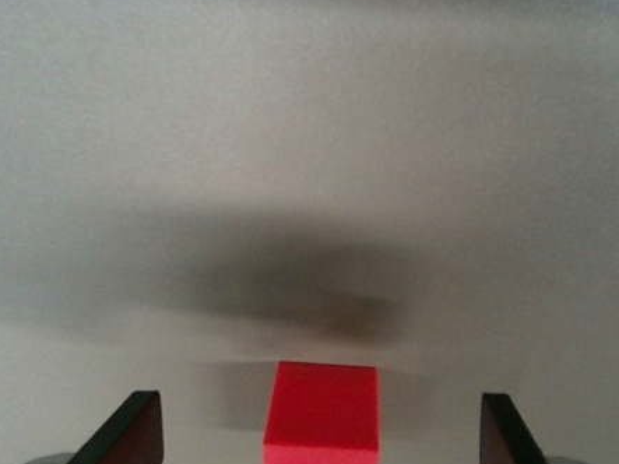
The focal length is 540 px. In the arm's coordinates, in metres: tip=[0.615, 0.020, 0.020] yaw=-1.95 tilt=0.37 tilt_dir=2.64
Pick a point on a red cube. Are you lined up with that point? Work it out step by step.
Red cube: pixel (322, 432)
Where the gripper would land: (323, 422)
Offset right in the image ~ 0.000 m
Offset up in the image ~ -0.002 m
Image right, in the arm's axes = (cos(yaw), sin(yaw)) = (cos(-1.95), sin(-1.95)) = (-0.370, -0.929)
Image up, in the arm's axes = (-sin(yaw), cos(yaw)) = (0.929, -0.370)
Move = offset right * image right + offset up * image up = 0.000 * (-0.370, -0.929) + (-0.002) * (0.929, -0.370) = (-0.002, 0.001) m
New position = tip + move = (0.615, 0.020) + (-0.002, 0.001) = (0.613, 0.021) m
Length of the move = sqrt((-0.002)**2 + 0.001**2) = 0.002 m
Lined up (within 0.02 m)? 0.002 < 0.02, so yes
